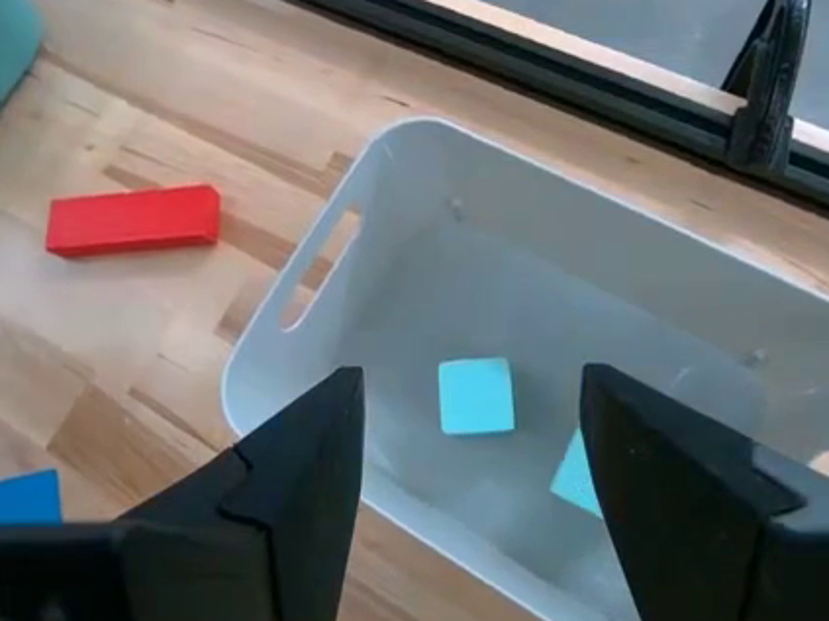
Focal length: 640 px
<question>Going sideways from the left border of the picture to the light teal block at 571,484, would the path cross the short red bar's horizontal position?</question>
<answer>yes</answer>
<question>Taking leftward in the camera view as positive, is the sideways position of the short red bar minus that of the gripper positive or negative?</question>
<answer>positive</answer>
